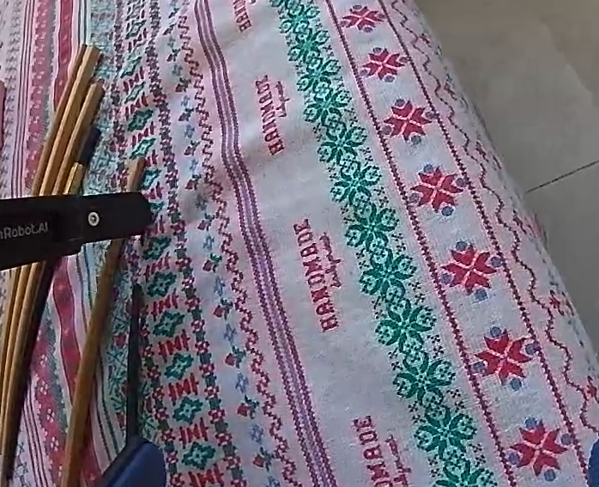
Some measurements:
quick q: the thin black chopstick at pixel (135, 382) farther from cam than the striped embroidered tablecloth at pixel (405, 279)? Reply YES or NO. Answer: YES.
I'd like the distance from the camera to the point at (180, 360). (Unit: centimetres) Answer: 20.0 cm.
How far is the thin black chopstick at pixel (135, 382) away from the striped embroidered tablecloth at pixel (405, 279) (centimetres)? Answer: 12.0 cm.
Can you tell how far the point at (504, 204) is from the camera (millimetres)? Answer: 161 mm.
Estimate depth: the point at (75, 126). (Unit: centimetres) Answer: 27.6 cm.
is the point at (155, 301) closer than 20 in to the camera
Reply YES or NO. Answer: YES.
